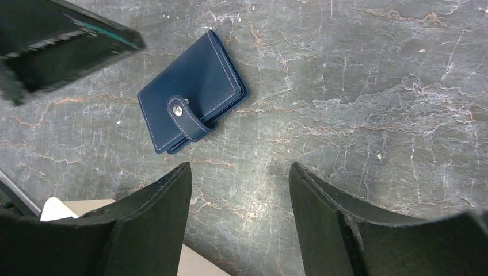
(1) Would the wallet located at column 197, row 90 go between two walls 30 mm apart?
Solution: nope
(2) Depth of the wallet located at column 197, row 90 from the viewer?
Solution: The depth is 22.1 cm.
